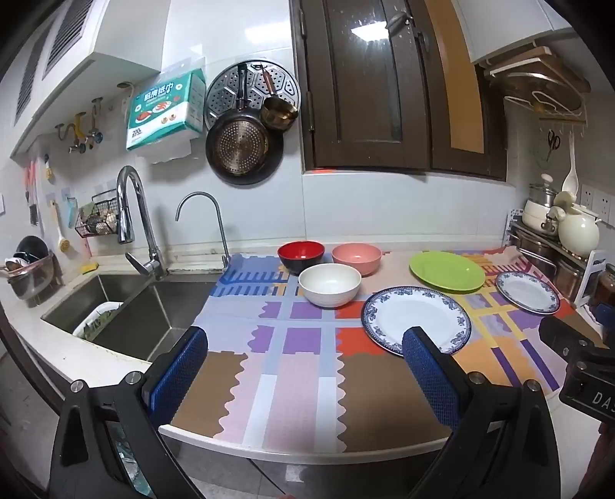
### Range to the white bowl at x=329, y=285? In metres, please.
About 0.497 metres.

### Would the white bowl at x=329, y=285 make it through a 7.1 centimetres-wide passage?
No.

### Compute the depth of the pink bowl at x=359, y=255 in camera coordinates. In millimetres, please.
About 598 millimetres.

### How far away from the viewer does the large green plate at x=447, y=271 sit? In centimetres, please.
About 52.7 centimetres.

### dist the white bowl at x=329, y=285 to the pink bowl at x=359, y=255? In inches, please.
About 5.9 inches.

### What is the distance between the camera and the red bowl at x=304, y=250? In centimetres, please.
About 61.2 centimetres.

